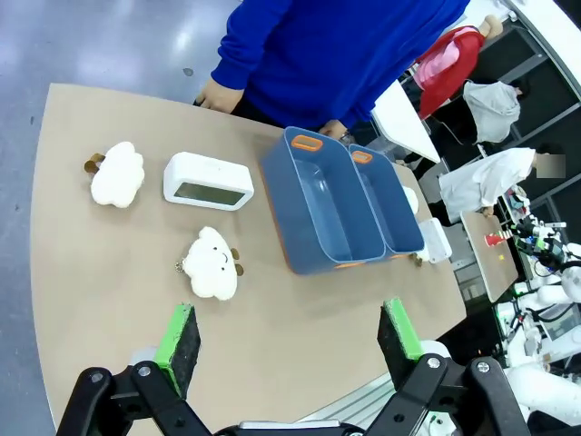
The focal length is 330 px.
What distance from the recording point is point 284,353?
0.503m

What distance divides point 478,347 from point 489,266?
51.9 cm

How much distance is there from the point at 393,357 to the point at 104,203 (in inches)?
16.44

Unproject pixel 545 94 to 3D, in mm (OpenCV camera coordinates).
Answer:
(2858, -1434, 2688)

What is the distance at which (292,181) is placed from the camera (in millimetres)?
575

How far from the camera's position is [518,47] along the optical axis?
108.63 inches

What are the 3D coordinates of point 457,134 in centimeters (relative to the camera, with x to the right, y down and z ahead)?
(149.7, -78.9, 262.3)

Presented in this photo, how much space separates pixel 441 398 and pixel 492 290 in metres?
2.016

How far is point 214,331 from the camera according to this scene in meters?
0.447

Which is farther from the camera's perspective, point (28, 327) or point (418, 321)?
point (28, 327)

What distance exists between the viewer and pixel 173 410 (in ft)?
0.253

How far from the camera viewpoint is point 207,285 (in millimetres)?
430

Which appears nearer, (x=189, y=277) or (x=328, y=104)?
(x=189, y=277)

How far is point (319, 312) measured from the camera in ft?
1.938

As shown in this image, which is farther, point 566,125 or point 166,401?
point 566,125

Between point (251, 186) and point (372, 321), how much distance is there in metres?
0.393

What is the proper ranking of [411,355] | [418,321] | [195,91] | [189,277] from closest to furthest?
[411,355] → [189,277] → [418,321] → [195,91]

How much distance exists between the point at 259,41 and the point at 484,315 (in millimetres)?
1888

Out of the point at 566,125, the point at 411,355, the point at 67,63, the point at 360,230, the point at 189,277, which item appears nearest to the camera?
the point at 411,355

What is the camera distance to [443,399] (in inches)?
3.60

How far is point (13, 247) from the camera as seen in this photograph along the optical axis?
937 millimetres

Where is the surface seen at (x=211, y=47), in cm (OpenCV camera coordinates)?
(-58.1, -130.1, 216.5)

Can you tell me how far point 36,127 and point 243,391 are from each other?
1475mm
